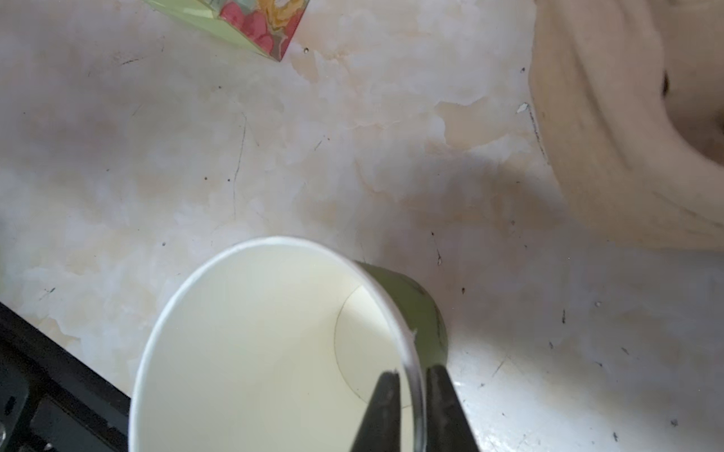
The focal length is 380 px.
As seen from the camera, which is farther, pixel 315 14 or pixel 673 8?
pixel 315 14

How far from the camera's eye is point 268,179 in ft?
0.812

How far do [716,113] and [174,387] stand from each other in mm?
183

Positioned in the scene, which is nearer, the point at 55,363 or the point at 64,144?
the point at 55,363

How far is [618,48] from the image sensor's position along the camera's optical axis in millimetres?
72

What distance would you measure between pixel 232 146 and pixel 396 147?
0.112 meters

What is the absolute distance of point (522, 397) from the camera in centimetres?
18.8

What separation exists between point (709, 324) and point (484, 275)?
10.2 centimetres

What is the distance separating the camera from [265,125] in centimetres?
25.1

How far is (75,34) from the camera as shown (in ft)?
1.049

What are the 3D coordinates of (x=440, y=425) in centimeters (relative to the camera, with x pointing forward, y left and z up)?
(7.6, -1.5, -3.5)

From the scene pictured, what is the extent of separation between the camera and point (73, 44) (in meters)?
0.319

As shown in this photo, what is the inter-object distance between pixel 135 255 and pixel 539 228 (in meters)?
0.257

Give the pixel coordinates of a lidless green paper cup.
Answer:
(267, 378)

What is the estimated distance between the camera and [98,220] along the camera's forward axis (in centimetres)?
29.2

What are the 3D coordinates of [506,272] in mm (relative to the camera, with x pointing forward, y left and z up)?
(194, -75, -22)

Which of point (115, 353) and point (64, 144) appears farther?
point (64, 144)

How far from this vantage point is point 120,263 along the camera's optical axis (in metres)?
0.282
